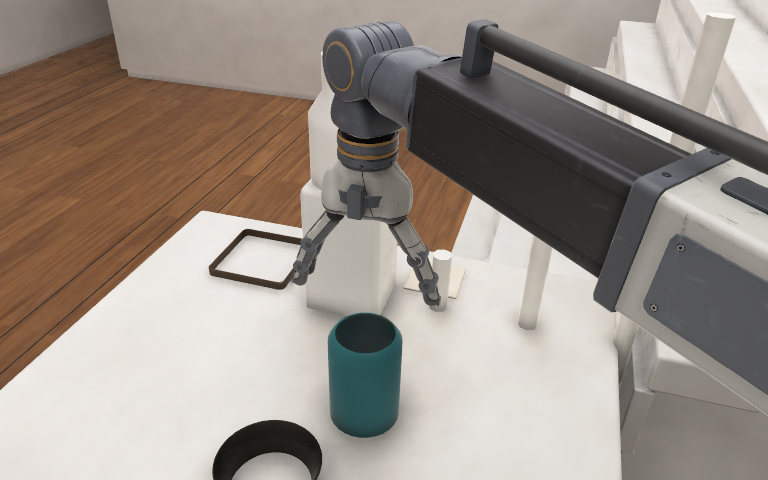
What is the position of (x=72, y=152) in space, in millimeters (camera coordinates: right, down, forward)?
(-1651, -464, 3302)

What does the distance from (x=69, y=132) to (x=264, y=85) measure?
48.07 inches

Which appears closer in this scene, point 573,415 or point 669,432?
point 573,415

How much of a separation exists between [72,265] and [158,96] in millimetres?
1944

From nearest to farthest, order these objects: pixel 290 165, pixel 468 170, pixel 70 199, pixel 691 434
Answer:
pixel 468 170 < pixel 691 434 < pixel 70 199 < pixel 290 165

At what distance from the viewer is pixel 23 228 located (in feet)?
8.693

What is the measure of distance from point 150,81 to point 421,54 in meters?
4.258

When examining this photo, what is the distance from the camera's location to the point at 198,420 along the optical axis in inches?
31.14

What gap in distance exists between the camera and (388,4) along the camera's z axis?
3.608m

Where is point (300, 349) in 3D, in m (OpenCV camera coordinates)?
(-0.122, 0.159, 0.907)

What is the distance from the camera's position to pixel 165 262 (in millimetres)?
1086

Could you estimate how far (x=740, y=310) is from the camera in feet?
1.007

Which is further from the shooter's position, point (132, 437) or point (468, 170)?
point (132, 437)

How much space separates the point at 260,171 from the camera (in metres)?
3.165

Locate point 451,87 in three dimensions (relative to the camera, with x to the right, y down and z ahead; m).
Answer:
(0.047, -0.107, 0.438)

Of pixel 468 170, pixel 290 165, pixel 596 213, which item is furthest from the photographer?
pixel 290 165

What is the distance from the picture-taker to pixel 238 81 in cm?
414.7

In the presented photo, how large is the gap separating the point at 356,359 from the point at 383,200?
0.206m

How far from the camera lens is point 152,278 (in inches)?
41.14

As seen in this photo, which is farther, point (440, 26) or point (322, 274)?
point (440, 26)

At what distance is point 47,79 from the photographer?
4287 mm

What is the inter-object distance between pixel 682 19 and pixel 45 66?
4.276 m

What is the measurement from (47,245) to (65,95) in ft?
6.220
